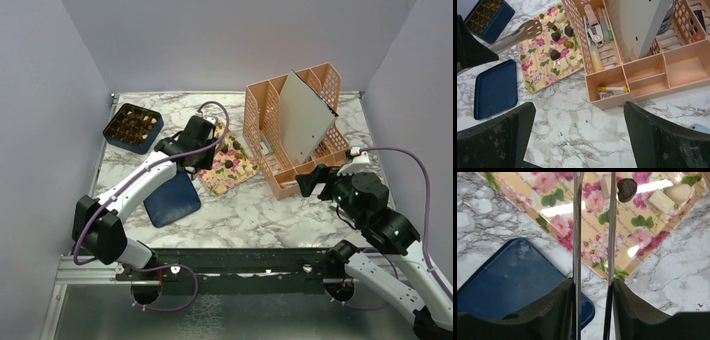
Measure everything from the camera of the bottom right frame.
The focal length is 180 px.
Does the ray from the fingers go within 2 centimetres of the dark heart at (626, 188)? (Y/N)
N
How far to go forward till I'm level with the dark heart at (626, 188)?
15.8 centimetres
